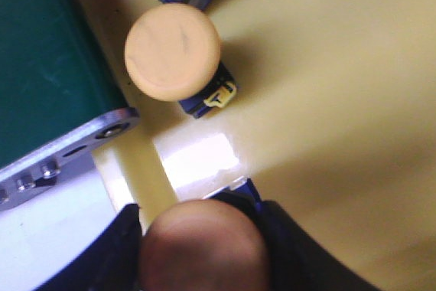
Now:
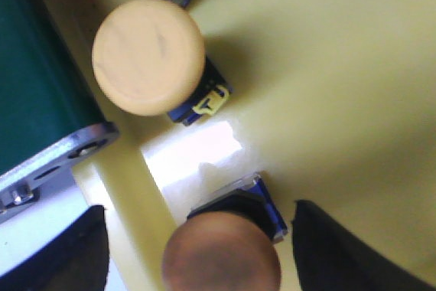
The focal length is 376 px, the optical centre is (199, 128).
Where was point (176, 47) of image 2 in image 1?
[197, 43]
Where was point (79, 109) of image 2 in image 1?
[108, 95]
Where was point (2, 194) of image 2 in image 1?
[33, 168]
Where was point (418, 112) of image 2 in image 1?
[402, 116]
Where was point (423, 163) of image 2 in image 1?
[405, 161]
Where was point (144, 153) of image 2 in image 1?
[157, 144]
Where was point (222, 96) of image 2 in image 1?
[230, 91]
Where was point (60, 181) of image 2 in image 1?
[77, 167]
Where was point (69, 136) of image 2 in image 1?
[99, 117]
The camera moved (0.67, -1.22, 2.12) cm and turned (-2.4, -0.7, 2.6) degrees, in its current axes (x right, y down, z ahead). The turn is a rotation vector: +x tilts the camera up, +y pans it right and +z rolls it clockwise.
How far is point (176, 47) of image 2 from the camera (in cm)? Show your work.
Match in image 1: (197, 43)
Lens distortion: small
Without the rotation = (197, 43) rotated by (2.4, 0.7, -2.6) degrees = (197, 26)
Shift in x = 197 - 176 = 21 px
Pixels from centre = 197 - 199 = -2 px
Depth = (focal length * move right - pixels from centre * move ahead) / shift = (376 * 0.67 - (-2) * 2.12) / 21 = (251.92 - (-4.24)) / 21 = 256.16 / 21 = 12.2 cm
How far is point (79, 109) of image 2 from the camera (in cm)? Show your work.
Match in image 1: (108, 95)
Lens distortion: small
Without the rotation = (108, 95) rotated by (2.4, 0.7, -2.6) degrees = (111, 83)
Shift in x = 111 - 79 = 32 px
Pixels from centre = 111 - 199 = -88 px
Depth = (focal length * move right - pixels from centre * move ahead) / shift = (376 * 0.67 - (-88) * 2.12) / 32 = (251.92 - (-186.56)) / 32 = 438.48 / 32 = 13.7 cm
